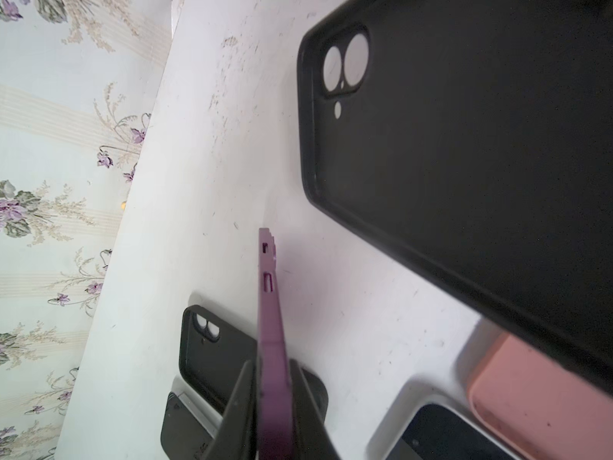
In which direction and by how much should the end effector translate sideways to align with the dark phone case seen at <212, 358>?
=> 2.2 inches to the left
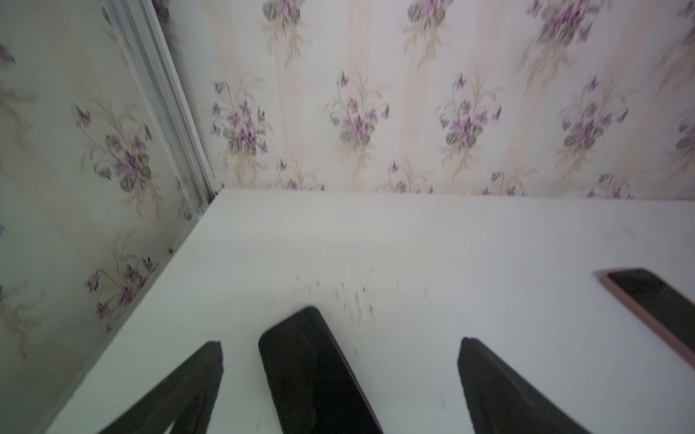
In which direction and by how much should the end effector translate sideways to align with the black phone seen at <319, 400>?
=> 0.9 inches to the left
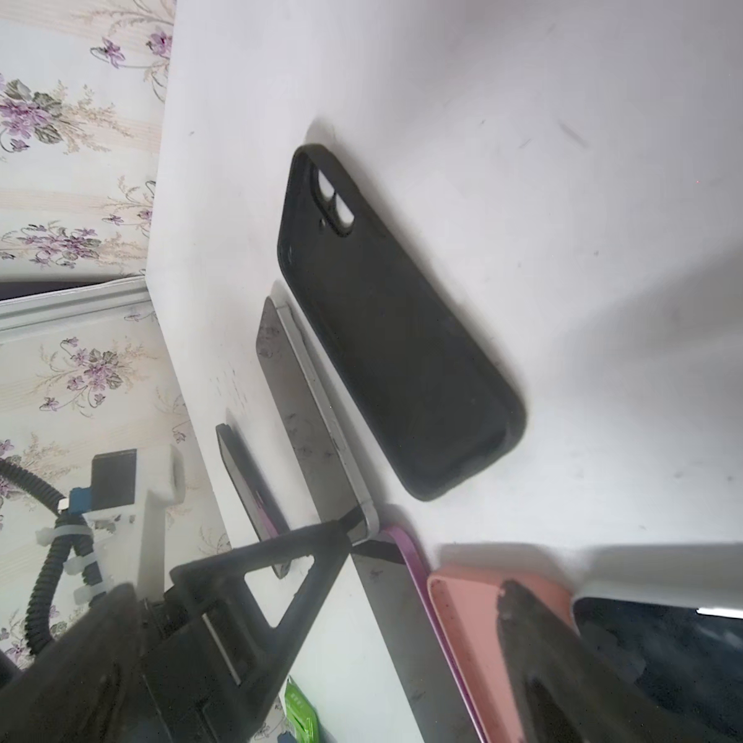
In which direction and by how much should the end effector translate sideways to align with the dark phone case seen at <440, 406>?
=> 2.0 inches to the right
